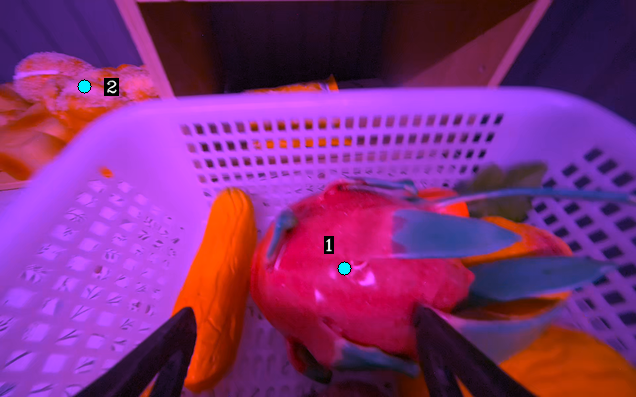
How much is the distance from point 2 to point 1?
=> 11.2 in
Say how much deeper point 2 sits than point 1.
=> 4.4 in
